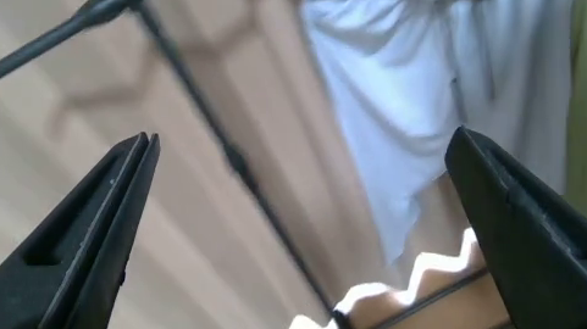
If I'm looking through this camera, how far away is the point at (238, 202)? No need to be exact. I'd say 100 centimetres.
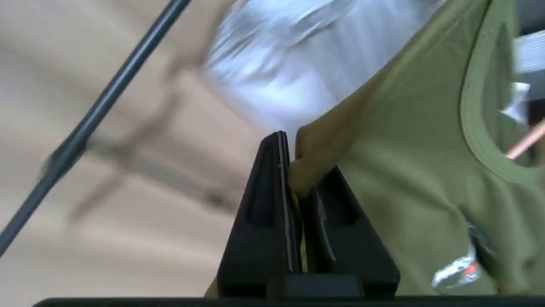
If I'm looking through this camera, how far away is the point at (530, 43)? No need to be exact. I'd say 71 centimetres.
